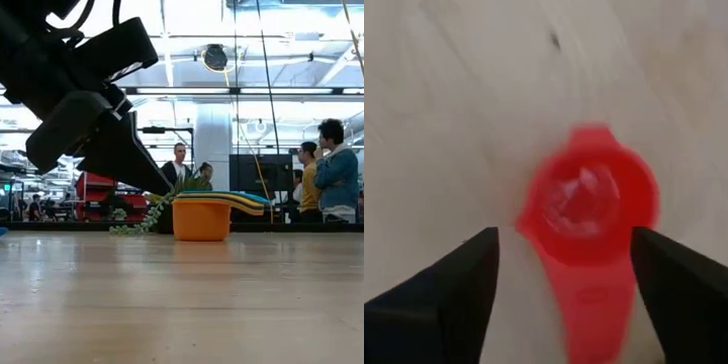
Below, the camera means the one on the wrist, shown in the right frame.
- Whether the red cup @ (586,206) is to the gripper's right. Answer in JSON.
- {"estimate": true}
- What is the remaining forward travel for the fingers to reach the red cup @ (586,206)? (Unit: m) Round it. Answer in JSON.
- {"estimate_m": 0.05}
